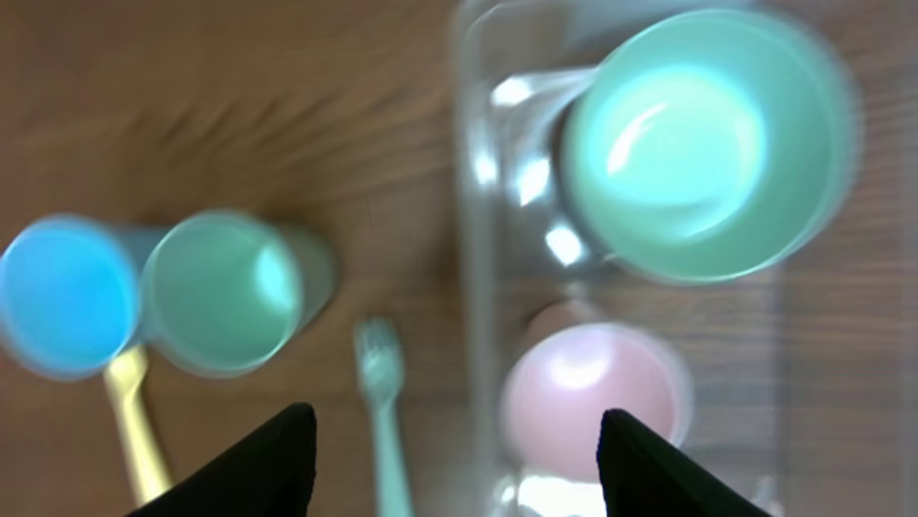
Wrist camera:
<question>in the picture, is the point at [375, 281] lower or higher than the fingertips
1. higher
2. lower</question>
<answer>1. higher</answer>
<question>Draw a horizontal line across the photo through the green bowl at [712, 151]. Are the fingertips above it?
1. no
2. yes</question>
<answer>1. no</answer>
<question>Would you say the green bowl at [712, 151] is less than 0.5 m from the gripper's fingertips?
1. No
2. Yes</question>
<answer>2. Yes</answer>
